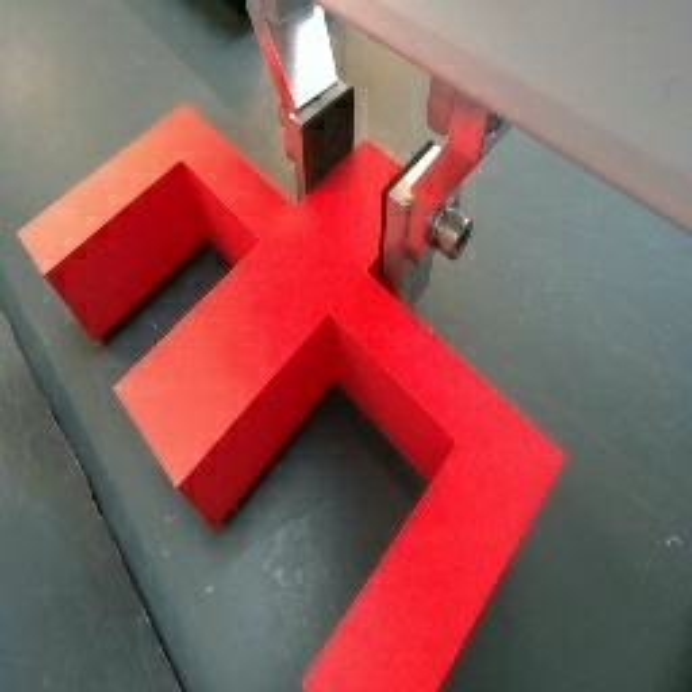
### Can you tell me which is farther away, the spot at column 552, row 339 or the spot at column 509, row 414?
The spot at column 552, row 339

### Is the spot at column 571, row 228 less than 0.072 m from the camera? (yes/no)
No

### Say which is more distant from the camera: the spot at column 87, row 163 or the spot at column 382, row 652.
The spot at column 87, row 163

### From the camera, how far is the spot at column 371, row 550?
Around 0.128 m

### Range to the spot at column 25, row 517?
Around 0.114 m

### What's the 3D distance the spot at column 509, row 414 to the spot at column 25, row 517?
Around 0.133 m

